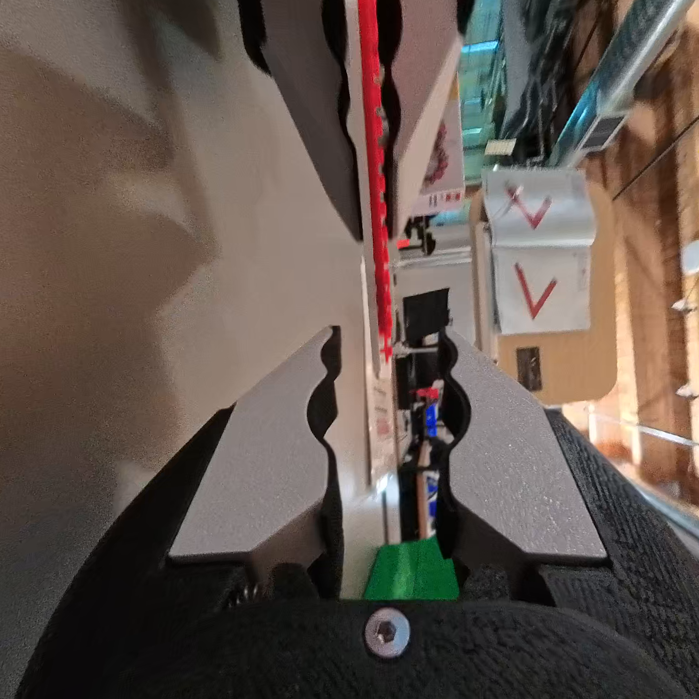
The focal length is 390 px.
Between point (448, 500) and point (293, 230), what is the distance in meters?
0.220

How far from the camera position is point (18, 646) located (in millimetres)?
82

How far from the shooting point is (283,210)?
0.793 feet

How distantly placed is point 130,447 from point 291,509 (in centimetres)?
6.7

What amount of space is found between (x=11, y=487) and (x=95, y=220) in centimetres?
6.7

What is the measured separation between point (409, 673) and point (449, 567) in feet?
1.304

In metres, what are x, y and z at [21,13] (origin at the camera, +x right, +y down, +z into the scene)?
(-0.071, -0.074, 0.097)

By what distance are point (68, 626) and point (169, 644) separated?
0.70 inches

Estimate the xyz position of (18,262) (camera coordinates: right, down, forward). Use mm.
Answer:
(-69, -18, 91)

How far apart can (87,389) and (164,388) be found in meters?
0.026

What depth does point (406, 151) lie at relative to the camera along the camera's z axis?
12.8 centimetres

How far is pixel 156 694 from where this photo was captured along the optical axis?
1.81 inches

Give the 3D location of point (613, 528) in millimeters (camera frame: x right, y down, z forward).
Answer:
(46, 31, 61)

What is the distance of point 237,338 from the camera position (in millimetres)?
176

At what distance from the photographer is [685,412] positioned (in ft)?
12.049

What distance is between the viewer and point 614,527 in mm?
61

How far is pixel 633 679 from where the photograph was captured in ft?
0.134

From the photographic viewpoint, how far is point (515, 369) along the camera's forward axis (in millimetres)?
563
